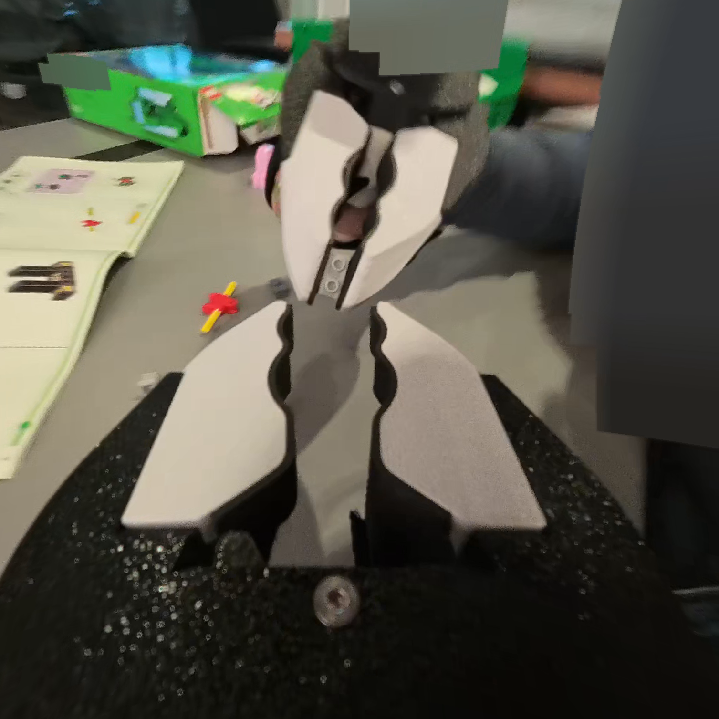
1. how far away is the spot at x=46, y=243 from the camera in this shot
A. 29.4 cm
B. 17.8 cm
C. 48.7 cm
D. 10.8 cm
A.
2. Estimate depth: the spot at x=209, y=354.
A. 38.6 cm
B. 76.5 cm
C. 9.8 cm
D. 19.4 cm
C.
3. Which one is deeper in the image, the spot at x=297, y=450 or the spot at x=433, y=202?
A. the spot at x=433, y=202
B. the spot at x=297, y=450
B.
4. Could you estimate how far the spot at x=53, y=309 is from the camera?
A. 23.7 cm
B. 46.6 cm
A.
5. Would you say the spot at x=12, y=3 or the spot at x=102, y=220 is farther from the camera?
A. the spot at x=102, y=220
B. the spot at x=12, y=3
B.
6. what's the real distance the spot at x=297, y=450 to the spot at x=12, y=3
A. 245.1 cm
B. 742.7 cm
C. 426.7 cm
C.
